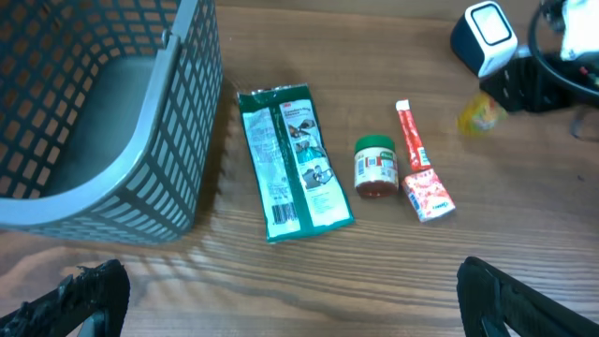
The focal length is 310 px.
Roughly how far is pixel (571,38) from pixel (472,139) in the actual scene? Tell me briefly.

They're about 10.5 in apart.

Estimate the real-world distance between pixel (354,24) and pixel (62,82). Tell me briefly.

Around 23.0 in, point to point.

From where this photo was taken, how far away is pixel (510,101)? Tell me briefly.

The camera is 14.2 in from pixel (510,101).

